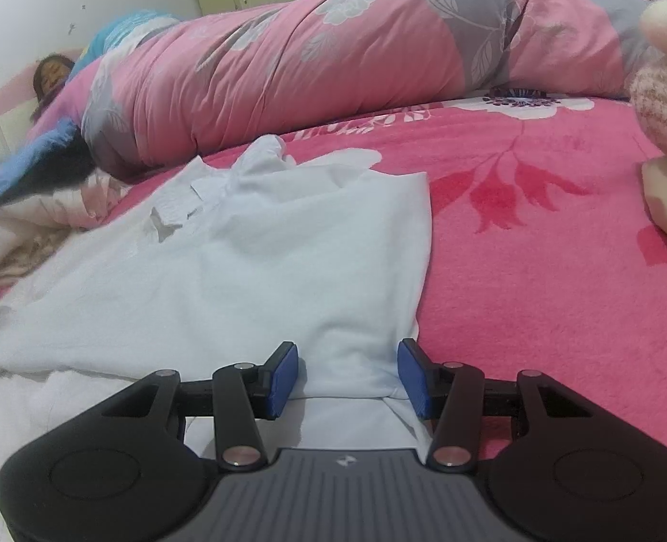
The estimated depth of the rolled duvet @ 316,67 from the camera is 0.42 m.
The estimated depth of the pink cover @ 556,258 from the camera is 0.17 m.
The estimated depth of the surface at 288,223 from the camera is 0.20 m.
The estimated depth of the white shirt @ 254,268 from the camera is 0.19 m.
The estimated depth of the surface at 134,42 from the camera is 0.50 m.
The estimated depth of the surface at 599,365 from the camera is 0.11 m.
